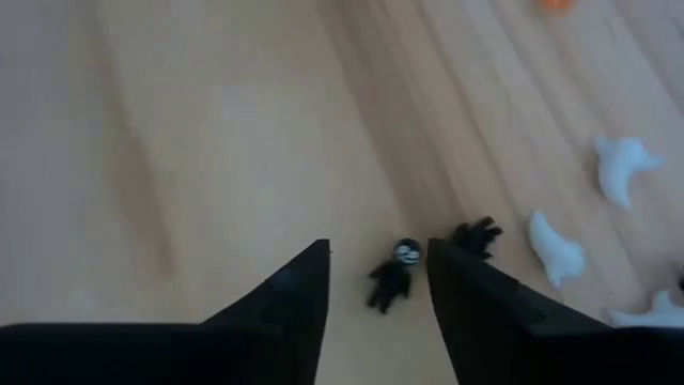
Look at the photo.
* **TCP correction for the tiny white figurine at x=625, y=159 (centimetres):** right: 11.6, then up: 1.5
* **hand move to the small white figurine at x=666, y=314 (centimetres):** right: 12.7, then down: 4.5, then forward: 2.5
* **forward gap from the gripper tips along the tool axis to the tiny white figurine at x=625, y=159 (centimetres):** 5.6
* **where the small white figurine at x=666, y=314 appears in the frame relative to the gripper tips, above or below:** below
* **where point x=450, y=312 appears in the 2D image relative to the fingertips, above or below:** below
